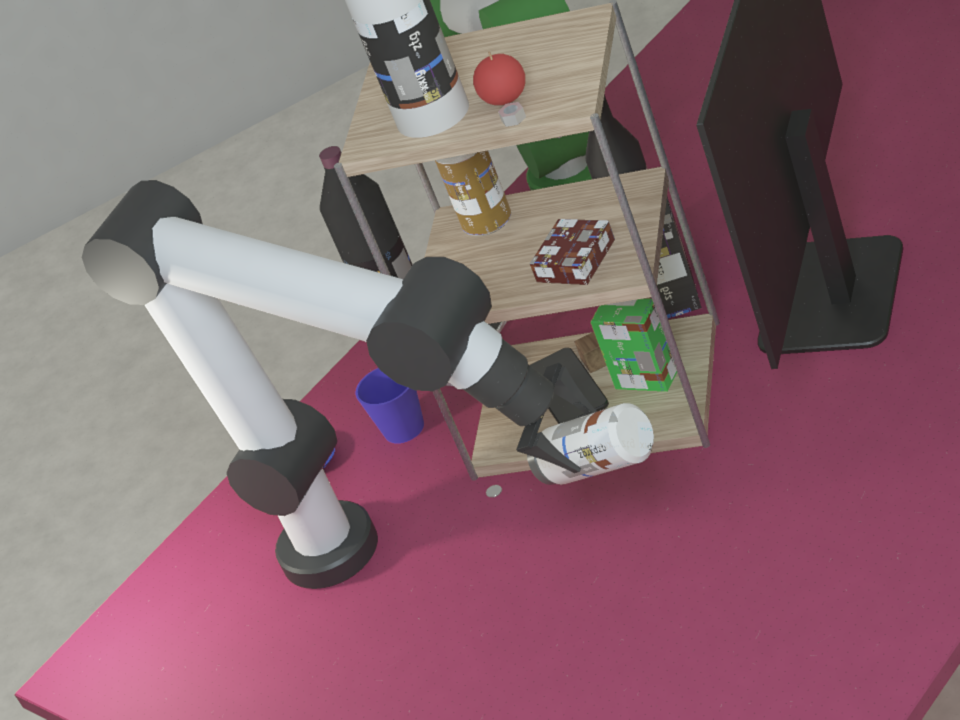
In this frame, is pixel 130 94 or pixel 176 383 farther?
pixel 130 94

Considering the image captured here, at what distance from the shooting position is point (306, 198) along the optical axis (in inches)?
196.57

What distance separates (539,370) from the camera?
284.9 centimetres

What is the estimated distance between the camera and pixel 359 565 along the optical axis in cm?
269.1

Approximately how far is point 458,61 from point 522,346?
0.50 m

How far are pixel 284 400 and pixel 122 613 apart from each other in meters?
0.38

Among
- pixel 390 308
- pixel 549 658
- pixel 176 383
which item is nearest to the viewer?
pixel 390 308

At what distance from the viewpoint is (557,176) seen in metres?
3.16

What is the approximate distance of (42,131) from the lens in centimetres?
511.7

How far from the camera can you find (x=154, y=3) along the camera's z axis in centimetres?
507.3

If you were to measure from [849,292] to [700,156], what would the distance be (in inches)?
18.07

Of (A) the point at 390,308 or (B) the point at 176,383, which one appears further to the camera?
(B) the point at 176,383

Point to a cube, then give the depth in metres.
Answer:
(590,352), 2.805 metres

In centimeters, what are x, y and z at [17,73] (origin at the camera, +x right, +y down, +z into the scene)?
(-108.0, -66.9, 502.2)

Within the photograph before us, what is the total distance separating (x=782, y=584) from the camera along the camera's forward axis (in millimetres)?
2455

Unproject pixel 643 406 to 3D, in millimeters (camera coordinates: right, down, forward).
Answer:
(208, 59, 2740)

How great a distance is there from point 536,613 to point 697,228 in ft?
2.37

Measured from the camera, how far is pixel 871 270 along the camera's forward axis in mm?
2816

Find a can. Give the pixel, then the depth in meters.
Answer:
[475, 192], 2.658 meters
